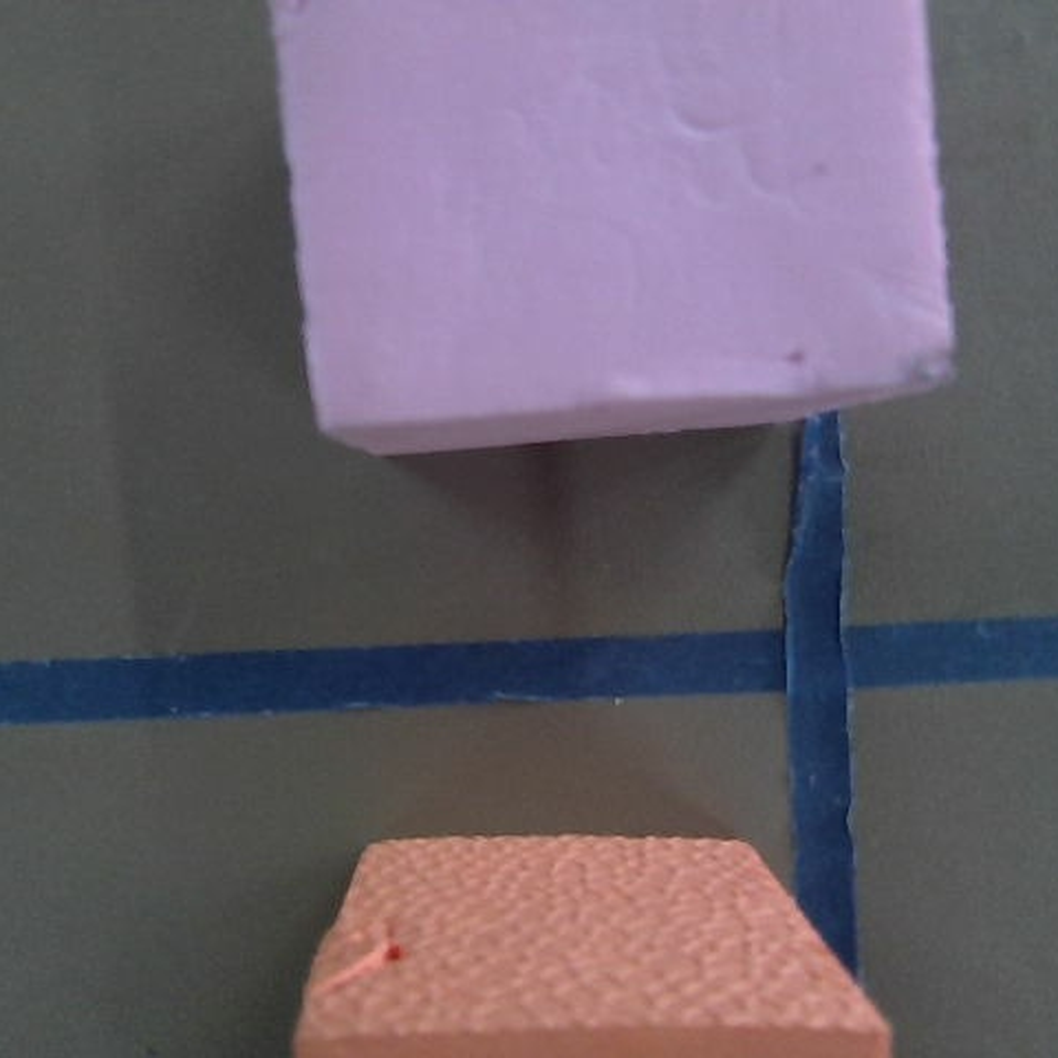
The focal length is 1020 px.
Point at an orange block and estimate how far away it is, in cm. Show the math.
Pixel: (470, 946)
Edge pixels: (320, 947), (827, 947)
Span in the image = 827 - 320 = 507 px
Physical span ~ 5.7 cm
Depth = focal length * physical span / span in the image = 1020 * 5.7 / 507 = 11.5 cm
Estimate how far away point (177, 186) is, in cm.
15.5
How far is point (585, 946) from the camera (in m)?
0.12
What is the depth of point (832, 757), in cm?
15.8
